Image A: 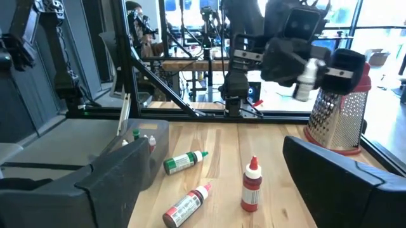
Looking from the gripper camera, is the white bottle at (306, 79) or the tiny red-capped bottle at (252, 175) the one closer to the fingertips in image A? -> The white bottle
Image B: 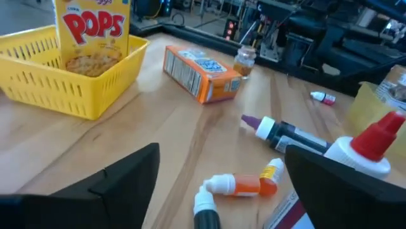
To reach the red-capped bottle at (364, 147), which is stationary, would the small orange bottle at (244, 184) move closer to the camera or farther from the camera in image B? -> Closer
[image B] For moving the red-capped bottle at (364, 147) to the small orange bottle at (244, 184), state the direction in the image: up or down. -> Down
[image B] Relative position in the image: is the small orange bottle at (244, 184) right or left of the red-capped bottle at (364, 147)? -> Left
